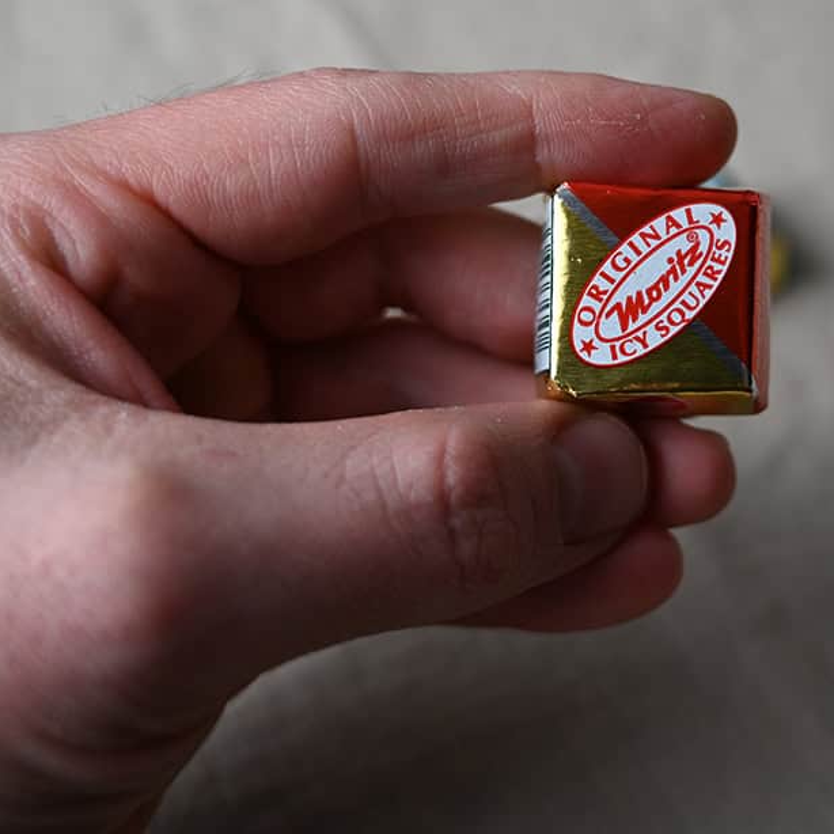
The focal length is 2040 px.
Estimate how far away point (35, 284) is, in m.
0.246
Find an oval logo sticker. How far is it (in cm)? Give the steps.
Pixel: (652, 285)
Edges: (579, 359), (727, 209)
Size in pixels = √((727 − 579)² + (359 − 209)²) = 211 px
True size ≈ 2.6 cm
Distance = focal length × true size ÷ size in pixels = 2040 × 2.6 ÷ 211 = 25.1 cm
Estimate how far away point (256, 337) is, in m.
0.296
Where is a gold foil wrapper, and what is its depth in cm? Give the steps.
Pixel: (656, 298)
Edges: (542, 249), (768, 352)
Size in pixels = √((768 − 542)² + (352 − 249)²) = 248 px
True size ≈ 3.1 cm
Distance = focal length × true size ÷ size in pixels = 2040 × 3.1 ÷ 248 = 25.5 cm
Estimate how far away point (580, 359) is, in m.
0.253
